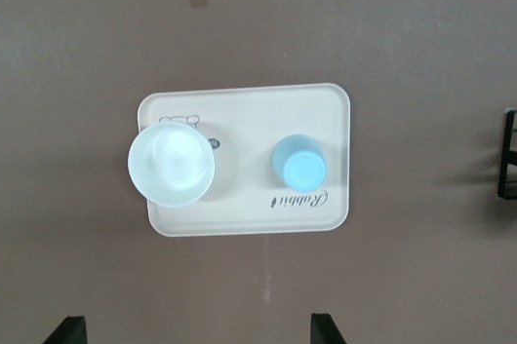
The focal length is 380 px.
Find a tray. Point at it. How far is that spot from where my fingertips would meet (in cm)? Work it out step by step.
Where the fingertips would meet: at (200, 321), depth ≈ 16.4 cm
Tray: at (244, 121), depth ≈ 55.3 cm
Forward = object depth - fingertip depth = 55.3 - 16.4 = 38.9 cm
Right of the fingertips ≈ 3.9 cm
Down from the fingertips ≈ -14.6 cm
Distance = sqrt(forward^2 + right^2 + down^2) = sqrt(38.9^2 + 3.9^2 + (-14.6)^2) = 41.7 cm
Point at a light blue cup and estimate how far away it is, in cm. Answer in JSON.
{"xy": [298, 162], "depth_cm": 47.4}
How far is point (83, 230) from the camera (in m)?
0.606
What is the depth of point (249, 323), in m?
0.632
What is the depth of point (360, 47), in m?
0.521
